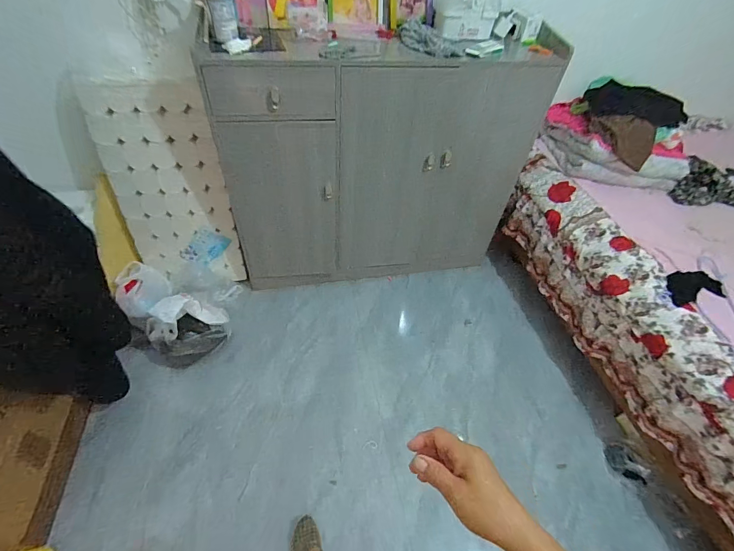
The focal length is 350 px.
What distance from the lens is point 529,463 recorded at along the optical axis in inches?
50.37

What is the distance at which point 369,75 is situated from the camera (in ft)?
3.78

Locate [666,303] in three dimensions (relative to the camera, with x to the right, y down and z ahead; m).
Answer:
(0.982, 0.093, 1.159)

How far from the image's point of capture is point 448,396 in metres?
1.41

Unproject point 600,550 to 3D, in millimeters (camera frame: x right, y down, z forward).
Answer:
(733, 865, 1111)

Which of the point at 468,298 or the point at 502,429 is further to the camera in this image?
the point at 468,298

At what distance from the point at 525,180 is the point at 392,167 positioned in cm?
72.2

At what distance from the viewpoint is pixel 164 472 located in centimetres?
117.3

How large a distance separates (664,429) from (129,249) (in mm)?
2044

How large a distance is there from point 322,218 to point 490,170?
743mm

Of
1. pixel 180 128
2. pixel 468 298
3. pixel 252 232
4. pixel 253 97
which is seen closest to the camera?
pixel 253 97

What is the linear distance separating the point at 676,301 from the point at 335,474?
1264 mm

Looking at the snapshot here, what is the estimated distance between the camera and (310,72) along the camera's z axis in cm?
111.5

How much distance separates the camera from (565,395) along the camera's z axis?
55.37 inches

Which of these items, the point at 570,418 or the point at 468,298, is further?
the point at 468,298

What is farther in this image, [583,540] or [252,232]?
[252,232]

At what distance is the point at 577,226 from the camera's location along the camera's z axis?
56.06 inches

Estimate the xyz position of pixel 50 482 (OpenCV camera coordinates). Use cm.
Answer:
(-96.0, 62.9, 107.4)

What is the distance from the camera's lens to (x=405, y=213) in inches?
61.80

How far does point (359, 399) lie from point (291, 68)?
1.18 m

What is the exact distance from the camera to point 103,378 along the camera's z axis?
4.066 feet

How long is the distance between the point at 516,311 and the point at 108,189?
1798mm

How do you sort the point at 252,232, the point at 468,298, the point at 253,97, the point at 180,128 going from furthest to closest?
1. the point at 468,298
2. the point at 252,232
3. the point at 180,128
4. the point at 253,97
